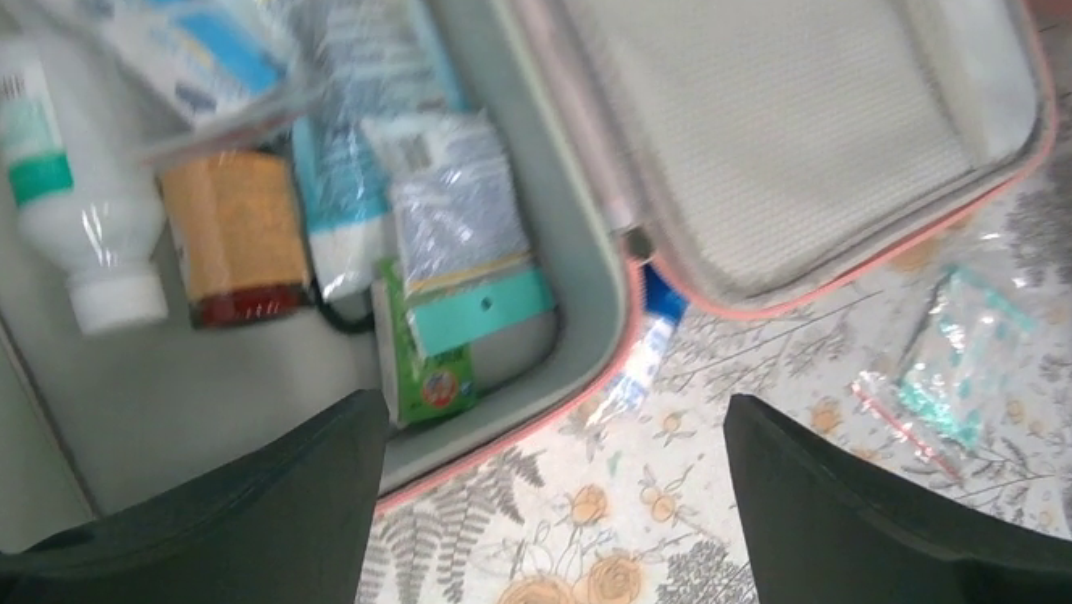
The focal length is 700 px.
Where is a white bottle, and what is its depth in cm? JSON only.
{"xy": [92, 215], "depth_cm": 23.7}
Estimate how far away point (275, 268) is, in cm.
25.3
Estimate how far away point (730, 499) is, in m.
0.353
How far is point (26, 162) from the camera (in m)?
0.230
